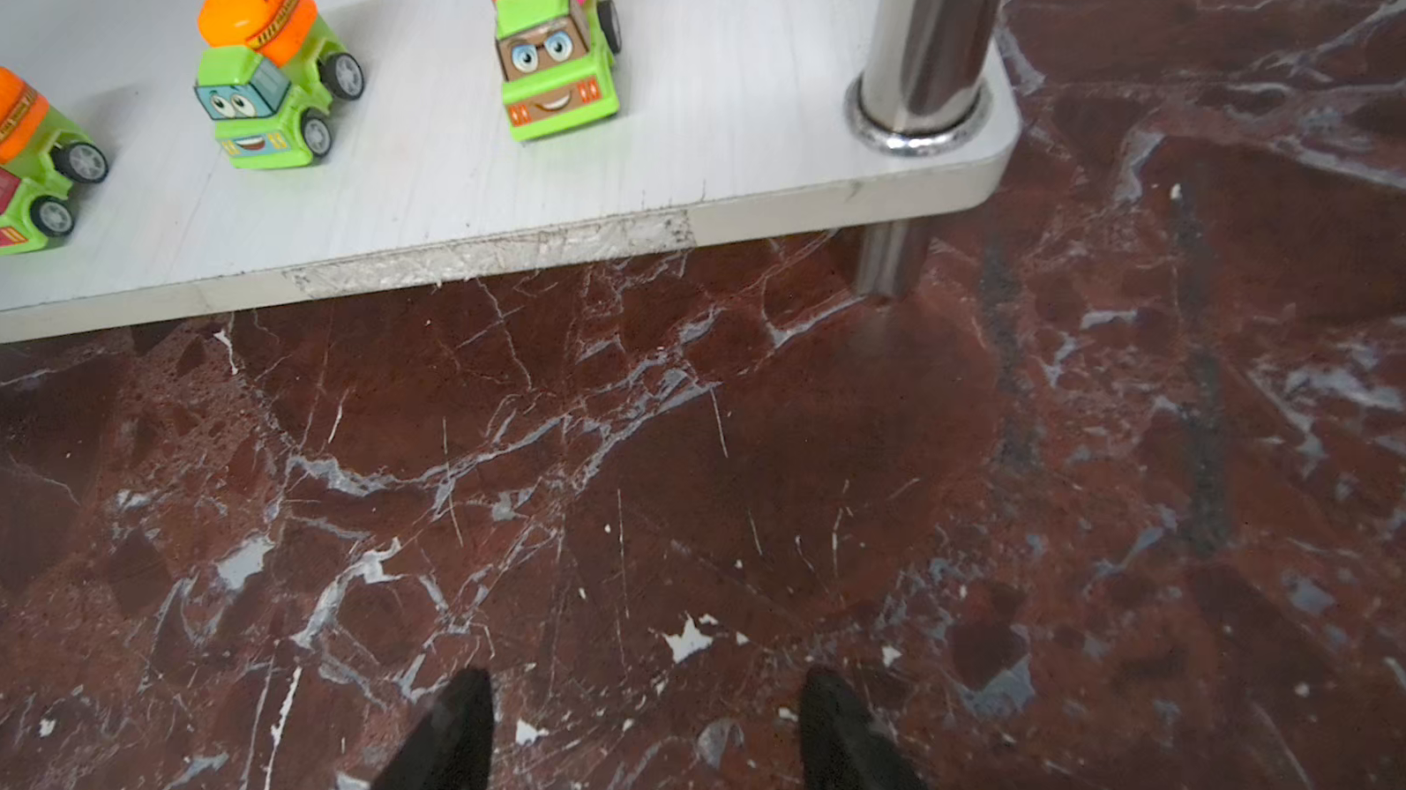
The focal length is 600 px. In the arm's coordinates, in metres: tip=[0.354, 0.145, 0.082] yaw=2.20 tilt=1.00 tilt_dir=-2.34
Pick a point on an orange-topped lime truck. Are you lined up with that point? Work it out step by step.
Orange-topped lime truck: pixel (10, 155)
Spot straight below the gripper: (704, 701)
Gap right in the picture ≈ -0.194 m
Gap up in the picture ≈ 0.143 m
Picture right, in the arm's axes = (cos(yaw), sin(yaw)) = (cos(2.20), sin(2.20)) = (-0.589, 0.808)
Picture up, in the arm's axes = (-sin(yaw), cos(yaw)) = (-0.808, -0.589)
Move = gap right × picture right + gap up × picture up = -0.194 × (-0.589, 0.808) + 0.143 × (-0.808, -0.589) = (-0.001, -0.241) m
Target = tip + move = (0.354, 0.145) + (-0.001, -0.241) = (0.353, -0.096) m
Length of the move = √((-0.001)² + (-0.241)²) = 0.241 m
Lined up (within 0.02 m)? 0.241 ≥ 0.02, so no
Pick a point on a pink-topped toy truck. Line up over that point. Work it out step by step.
Pink-topped toy truck: pixel (557, 23)
Spot straight below the gripper: (704, 701)
Gap right in the picture ≈ -0.010 m
Gap up in the picture ≈ 0.130 m
Picture right, in the arm's axes = (cos(yaw), sin(yaw)) = (cos(2.20), sin(2.20)) = (-0.589, 0.808)
Picture up, in the arm's axes = (-sin(yaw), cos(yaw)) = (-0.808, -0.589)
Move = gap right × picture right + gap up × picture up = -0.010 × (-0.589, 0.808) + 0.130 × (-0.808, -0.589) = (-0.099, -0.085) m
Target = tip + move = (0.354, 0.145) + (-0.099, -0.085) = (0.255, 0.060) m
Length of the move = √((-0.099)² + (-0.085)²) = 0.130 m
Already lined up (within 0.02 m)? 0.130 ≥ 0.02, so no
